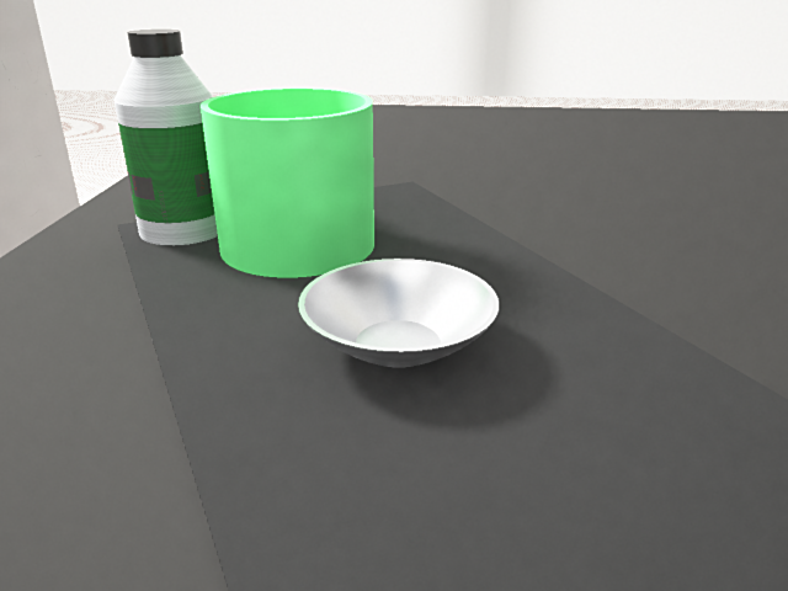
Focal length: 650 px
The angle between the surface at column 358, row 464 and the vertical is 90°.
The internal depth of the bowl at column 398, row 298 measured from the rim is 2.2 cm.
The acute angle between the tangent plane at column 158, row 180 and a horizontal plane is 90°.
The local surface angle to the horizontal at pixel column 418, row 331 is 0°.
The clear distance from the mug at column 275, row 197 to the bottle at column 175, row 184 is 0.8 cm.
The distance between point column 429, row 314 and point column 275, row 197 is 10.6 cm.
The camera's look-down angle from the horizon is 27°.
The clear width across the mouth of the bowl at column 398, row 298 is 8.5 cm.
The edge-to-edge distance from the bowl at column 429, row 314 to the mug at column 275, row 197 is 4.4 cm.
